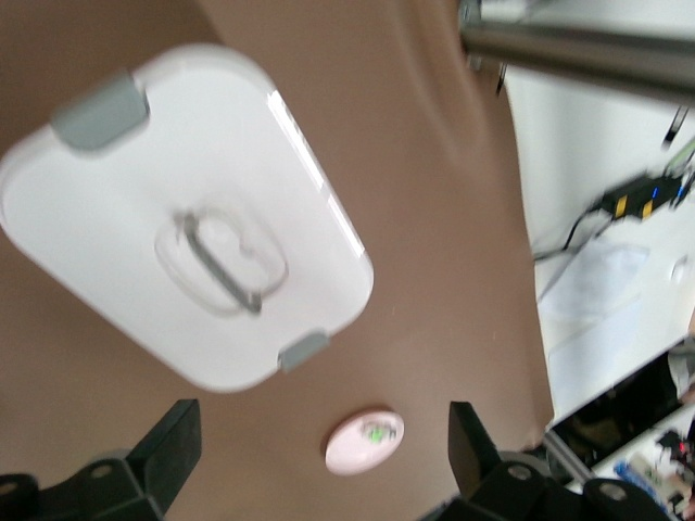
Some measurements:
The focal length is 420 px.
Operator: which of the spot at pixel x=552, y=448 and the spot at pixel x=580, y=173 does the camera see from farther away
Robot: The spot at pixel x=552, y=448, I'd say.
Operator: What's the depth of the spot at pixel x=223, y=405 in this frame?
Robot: About 70.1 centimeters.
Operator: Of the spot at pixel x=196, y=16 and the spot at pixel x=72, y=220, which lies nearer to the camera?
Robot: The nearer one is the spot at pixel x=72, y=220.
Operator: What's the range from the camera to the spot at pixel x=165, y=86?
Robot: The depth is 29.9 centimeters.
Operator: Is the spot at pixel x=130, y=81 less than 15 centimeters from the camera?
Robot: no
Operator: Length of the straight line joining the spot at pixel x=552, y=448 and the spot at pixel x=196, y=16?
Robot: 132.8 centimeters
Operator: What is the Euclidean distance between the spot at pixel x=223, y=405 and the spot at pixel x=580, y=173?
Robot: Around 73.2 centimeters.
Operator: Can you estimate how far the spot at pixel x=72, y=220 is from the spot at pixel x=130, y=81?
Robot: Close to 11.7 centimeters.
